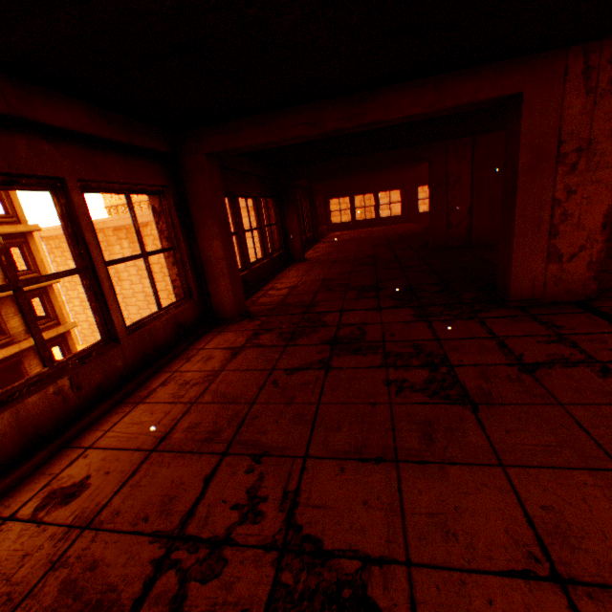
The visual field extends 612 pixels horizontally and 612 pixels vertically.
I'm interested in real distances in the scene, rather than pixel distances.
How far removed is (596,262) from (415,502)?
3.75 m

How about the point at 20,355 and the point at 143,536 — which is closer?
the point at 143,536

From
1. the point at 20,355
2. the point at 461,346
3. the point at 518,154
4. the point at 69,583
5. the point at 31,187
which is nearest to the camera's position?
the point at 69,583

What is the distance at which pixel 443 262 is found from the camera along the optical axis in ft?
22.1

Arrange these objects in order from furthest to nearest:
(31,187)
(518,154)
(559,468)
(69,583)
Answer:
1. (518,154)
2. (31,187)
3. (559,468)
4. (69,583)

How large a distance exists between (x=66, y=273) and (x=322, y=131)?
3074 millimetres

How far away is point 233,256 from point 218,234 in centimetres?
45

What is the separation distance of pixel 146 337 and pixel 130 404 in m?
0.85

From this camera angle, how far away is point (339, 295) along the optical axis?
17.5 feet

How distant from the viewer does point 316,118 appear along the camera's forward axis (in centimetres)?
361

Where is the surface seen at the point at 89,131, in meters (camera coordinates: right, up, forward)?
(-1.95, 1.57, 2.75)

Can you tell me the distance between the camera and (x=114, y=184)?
10.4 feet

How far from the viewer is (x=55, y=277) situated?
2578 millimetres

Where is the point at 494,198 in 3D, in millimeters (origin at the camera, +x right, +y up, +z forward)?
(4843, 2759, 7848)

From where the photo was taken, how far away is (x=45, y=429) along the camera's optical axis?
2.34m

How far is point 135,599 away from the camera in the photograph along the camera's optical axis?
1.30m

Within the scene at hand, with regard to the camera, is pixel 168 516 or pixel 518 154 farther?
pixel 518 154

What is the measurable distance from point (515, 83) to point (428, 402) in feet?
11.1

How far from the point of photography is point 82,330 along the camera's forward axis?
5094cm

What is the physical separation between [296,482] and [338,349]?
1702mm

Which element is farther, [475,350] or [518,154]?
[518,154]

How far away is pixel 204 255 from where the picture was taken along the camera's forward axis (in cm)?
444

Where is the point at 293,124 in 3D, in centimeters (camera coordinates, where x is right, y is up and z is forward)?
(-16, 218, 368)
